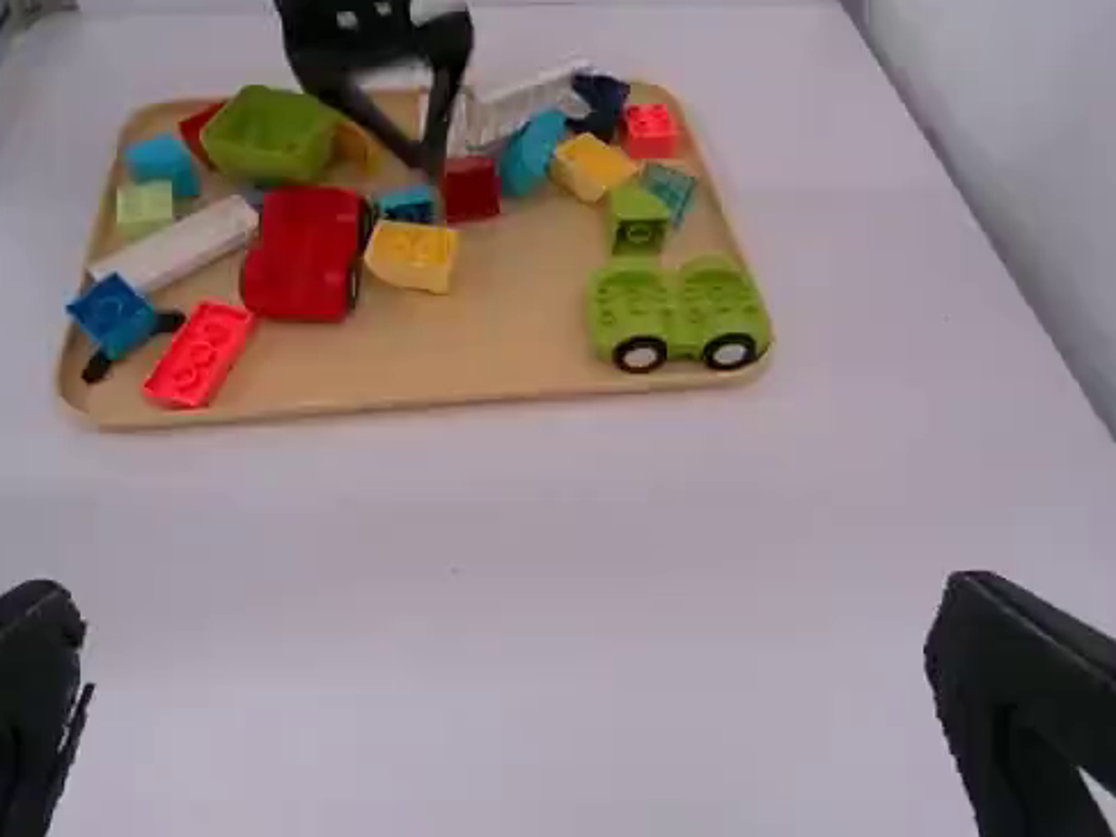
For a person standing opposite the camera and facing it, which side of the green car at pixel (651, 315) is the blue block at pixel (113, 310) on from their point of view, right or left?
right
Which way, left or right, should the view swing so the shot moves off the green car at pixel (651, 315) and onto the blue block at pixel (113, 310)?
left
